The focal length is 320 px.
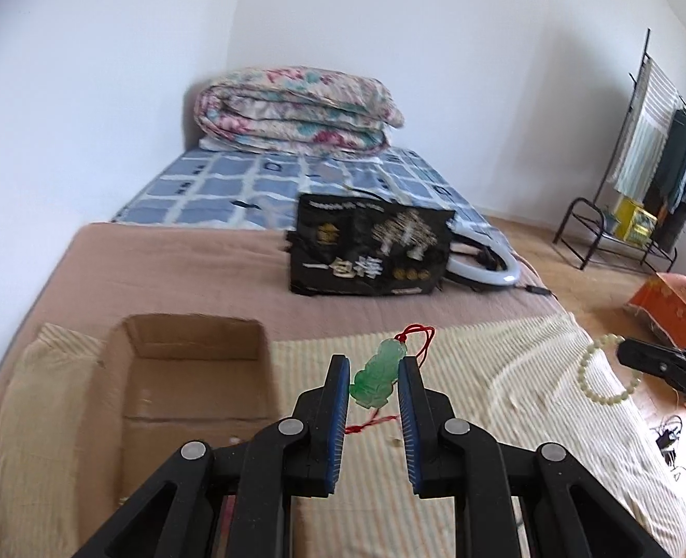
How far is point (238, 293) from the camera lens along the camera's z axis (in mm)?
440

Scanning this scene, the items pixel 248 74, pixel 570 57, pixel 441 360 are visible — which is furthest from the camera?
pixel 570 57

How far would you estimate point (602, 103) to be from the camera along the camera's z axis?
4.547ft

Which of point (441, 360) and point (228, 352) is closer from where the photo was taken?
point (228, 352)

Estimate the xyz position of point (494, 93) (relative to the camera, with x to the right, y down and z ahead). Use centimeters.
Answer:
(81.5, -104.5, 141.5)

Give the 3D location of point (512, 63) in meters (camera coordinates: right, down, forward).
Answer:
(0.911, -1.222, 1.303)

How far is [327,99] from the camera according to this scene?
95.4 cm

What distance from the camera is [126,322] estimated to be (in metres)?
0.28

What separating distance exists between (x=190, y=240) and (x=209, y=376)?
0.29 metres

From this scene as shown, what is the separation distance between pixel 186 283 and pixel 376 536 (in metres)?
0.40

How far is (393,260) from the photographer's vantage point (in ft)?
1.51

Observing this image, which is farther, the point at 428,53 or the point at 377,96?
the point at 428,53

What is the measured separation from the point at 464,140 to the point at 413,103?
375 millimetres

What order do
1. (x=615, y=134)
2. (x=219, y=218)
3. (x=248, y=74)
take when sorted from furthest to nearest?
(x=615, y=134)
(x=248, y=74)
(x=219, y=218)

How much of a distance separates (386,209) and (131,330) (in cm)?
34.9

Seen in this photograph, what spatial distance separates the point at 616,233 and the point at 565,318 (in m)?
1.79

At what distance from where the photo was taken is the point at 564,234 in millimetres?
1914

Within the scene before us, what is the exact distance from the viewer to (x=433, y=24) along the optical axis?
118.3 centimetres

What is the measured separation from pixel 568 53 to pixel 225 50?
1950mm

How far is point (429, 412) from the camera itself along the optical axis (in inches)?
3.24

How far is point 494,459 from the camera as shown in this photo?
60 mm

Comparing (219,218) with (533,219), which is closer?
(219,218)

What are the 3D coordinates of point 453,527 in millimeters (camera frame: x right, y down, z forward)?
(96, 230, 215)
